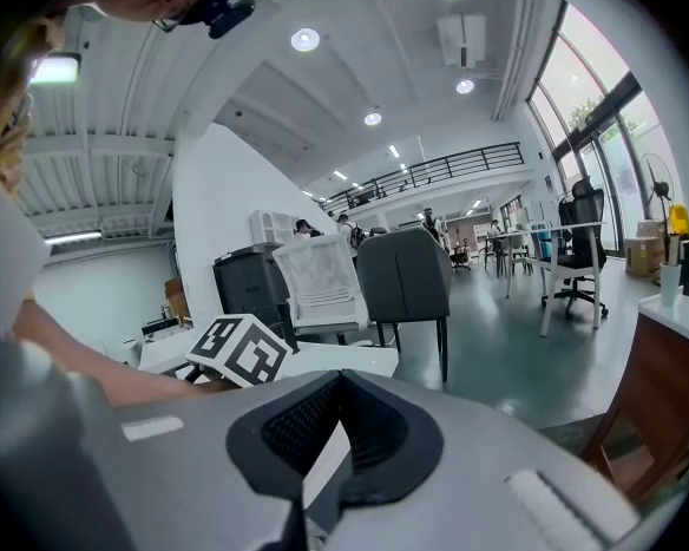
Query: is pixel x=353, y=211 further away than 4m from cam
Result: yes
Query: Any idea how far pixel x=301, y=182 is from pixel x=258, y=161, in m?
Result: approx 4.2m
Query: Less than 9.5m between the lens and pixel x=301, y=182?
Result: yes
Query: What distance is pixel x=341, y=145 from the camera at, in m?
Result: That's 5.6m.
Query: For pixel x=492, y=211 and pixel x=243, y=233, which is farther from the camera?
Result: Pixel x=492, y=211 is further.
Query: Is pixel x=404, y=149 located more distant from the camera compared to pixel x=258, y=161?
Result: yes
